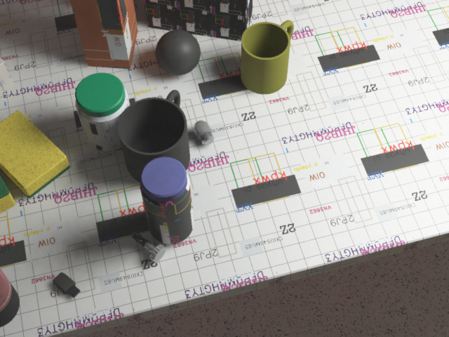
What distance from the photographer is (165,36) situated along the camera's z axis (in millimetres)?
1084

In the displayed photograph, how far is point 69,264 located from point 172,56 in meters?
0.328

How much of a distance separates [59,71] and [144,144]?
0.628ft

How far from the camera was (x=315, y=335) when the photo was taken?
1.747 m

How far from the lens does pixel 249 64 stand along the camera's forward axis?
41.65 inches

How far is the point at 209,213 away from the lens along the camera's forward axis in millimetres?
1004

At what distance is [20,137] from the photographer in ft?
3.393

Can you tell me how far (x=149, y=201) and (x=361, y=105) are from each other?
1.239 ft

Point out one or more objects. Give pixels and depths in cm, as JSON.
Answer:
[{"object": "plug", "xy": [66, 284], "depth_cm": 94.5}, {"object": "mug", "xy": [153, 133], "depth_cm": 106.6}]

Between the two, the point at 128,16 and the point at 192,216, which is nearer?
the point at 192,216

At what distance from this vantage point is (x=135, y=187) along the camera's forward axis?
102.5 centimetres

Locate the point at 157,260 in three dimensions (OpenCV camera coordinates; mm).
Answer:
(-87, 119, 965)

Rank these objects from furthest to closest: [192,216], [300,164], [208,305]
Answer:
[208,305]
[300,164]
[192,216]

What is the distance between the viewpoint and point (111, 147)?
3.421 feet

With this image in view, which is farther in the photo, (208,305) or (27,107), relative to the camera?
(208,305)

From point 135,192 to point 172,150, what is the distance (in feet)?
0.319

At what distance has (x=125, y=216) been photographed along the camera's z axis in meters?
1.003

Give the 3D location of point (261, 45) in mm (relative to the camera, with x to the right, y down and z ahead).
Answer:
(55, -182, 1109)
